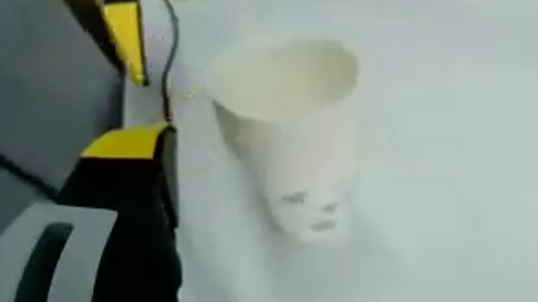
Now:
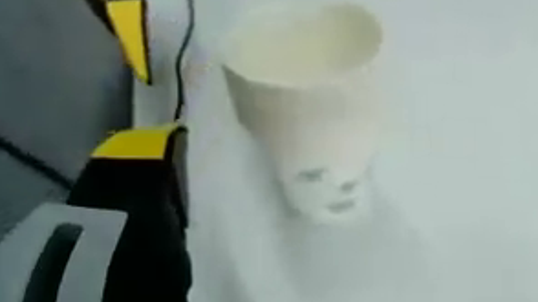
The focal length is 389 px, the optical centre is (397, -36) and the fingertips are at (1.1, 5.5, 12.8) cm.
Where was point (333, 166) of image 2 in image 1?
[315, 190]
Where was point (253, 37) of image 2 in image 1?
[238, 72]
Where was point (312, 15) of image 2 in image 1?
[291, 52]
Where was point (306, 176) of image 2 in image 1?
[289, 200]
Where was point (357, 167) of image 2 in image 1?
[337, 192]
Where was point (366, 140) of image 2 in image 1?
[347, 166]
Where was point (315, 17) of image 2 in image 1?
[295, 54]
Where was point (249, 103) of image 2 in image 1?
[235, 130]
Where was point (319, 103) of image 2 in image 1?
[301, 132]
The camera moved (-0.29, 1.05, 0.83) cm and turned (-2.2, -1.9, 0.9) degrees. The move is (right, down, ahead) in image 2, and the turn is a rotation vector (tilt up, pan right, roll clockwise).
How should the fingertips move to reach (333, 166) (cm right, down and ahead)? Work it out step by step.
Match in image 1: (315, 190)
Lens distortion: too large to triangulate
Depth ≈ 15.5 cm
Right of the camera ≈ -2.9 cm
Down from the camera ≈ 9.0 cm
From the fingertips = (right, down, depth) - fingertips = (-2.9, 9.0, 15.5) - (1.1, 5.5, 12.8) = (-4.0, 3.5, 2.7) cm
Between the fingers? no
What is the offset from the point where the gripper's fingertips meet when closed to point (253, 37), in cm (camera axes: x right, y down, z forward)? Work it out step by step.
Match in image 1: (238, 72)
Lens distortion: too large to triangulate
Depth ≈ 17.2 cm
Right of the camera ≈ -6.8 cm
Down from the camera ≈ 3.5 cm
From the fingertips = (right, down, depth) - fingertips = (-6.8, 3.5, 17.2) - (1.1, 5.5, 12.8) = (-7.9, -2.0, 4.4) cm
Between the fingers? no
